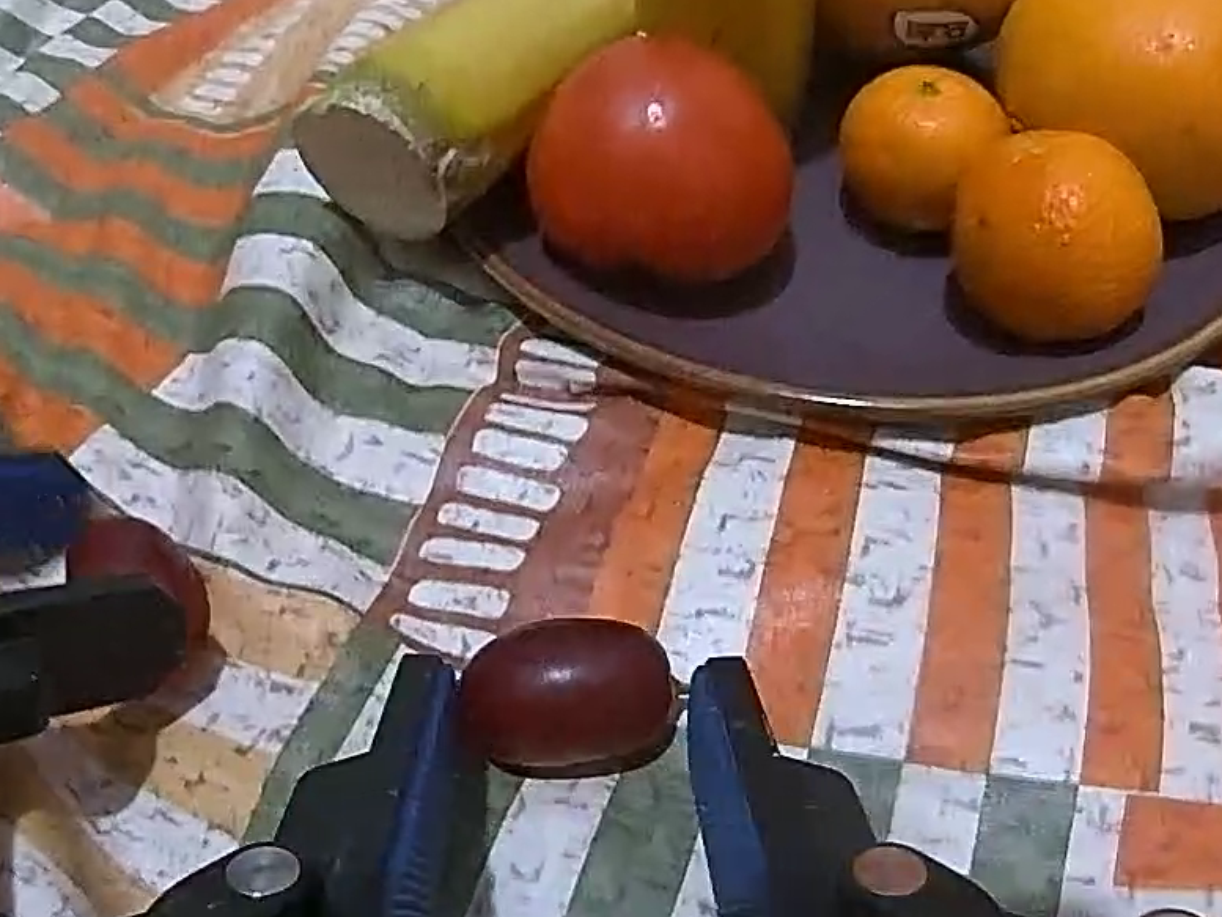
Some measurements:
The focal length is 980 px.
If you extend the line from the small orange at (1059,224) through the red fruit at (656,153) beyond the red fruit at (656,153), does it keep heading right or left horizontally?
Left
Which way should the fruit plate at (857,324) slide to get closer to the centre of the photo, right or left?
Left
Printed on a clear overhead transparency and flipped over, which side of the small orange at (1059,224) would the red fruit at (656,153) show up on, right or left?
Right
